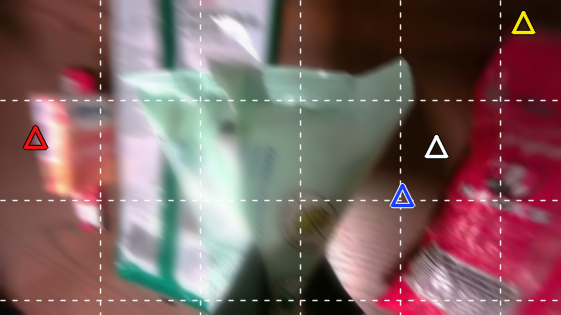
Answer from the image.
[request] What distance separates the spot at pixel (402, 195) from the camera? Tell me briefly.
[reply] Maybe 0.172 m.
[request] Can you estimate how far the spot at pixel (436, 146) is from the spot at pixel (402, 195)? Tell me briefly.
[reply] It's about 0.035 m.
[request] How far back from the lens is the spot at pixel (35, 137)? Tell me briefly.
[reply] 0.296 m, roughly.
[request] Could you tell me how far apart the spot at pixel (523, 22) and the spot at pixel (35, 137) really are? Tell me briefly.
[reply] Roughly 0.409 m in a straight line.
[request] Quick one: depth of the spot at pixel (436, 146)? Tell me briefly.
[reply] Estimated at 0.159 m.
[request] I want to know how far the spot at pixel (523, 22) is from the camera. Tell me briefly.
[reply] I'd say 0.135 m.
